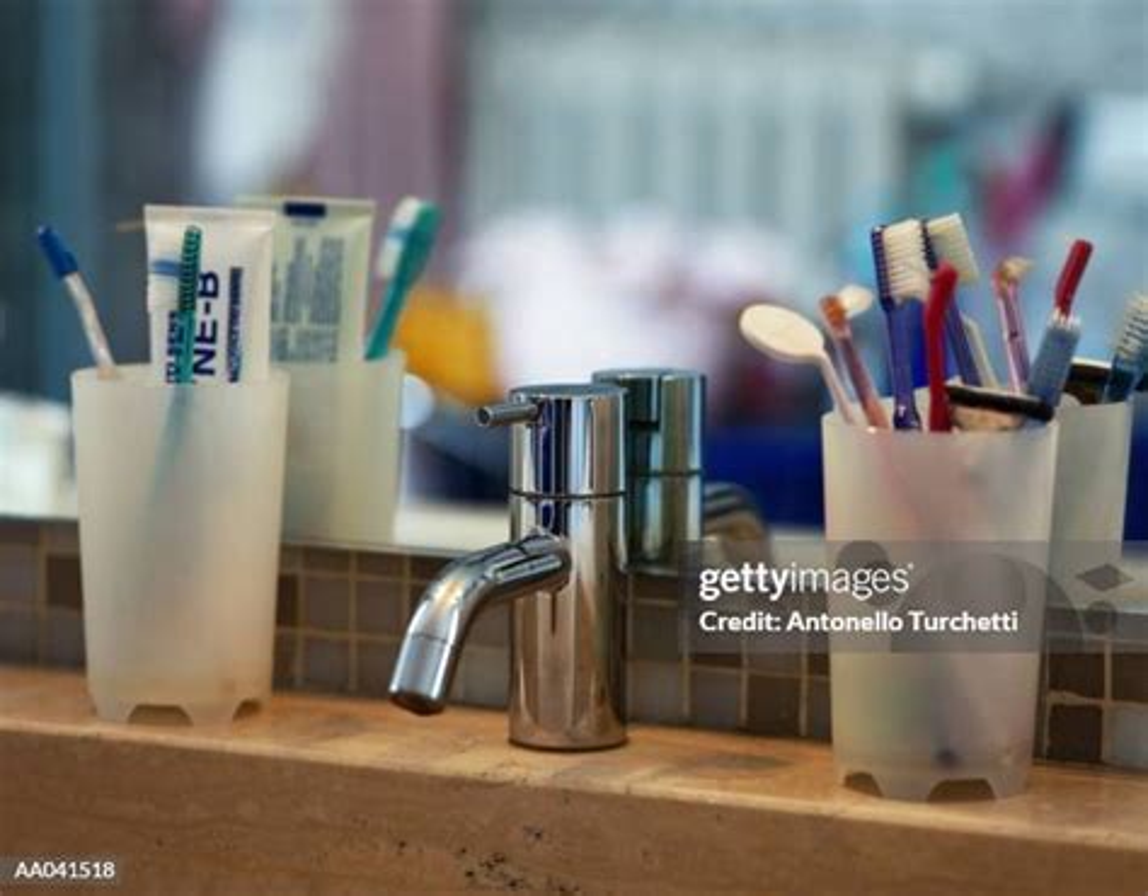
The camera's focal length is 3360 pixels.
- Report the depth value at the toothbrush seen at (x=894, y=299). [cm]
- 100.7 centimeters
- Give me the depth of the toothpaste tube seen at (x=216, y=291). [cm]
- 107.5 centimeters
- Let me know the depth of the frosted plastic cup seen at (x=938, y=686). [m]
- 0.997 meters
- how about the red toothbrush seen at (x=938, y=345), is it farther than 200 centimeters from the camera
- no
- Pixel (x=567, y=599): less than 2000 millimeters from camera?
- yes
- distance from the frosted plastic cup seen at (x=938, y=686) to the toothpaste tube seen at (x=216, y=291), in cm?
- 26.5 centimeters
